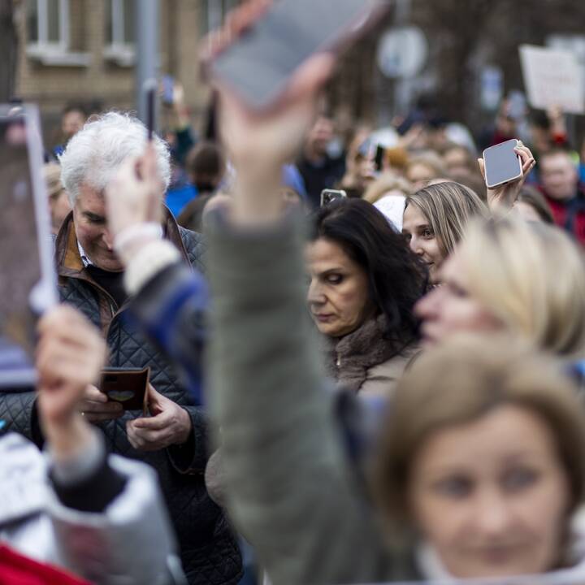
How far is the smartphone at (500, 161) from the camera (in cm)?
536.3
